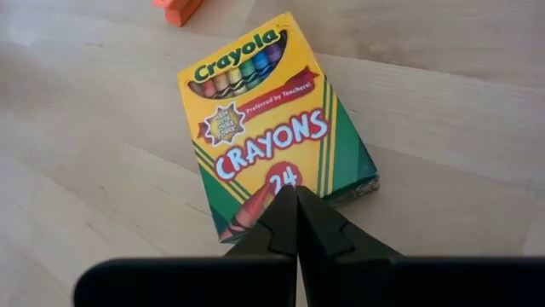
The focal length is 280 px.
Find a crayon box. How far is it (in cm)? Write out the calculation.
Location: (275, 136)
Edge pixels: (197, 160), (337, 97)
Span in pixels = √((337 − 197)² + (160 − 97)²) = 154 px
Actual span ≈ 7.1 cm
Depth = focal length × actual span / span in pixels = 280 × 7.1 / 154 = 12.9 cm
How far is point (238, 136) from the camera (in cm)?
12.8
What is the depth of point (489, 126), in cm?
12.1
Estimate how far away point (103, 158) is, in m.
0.193
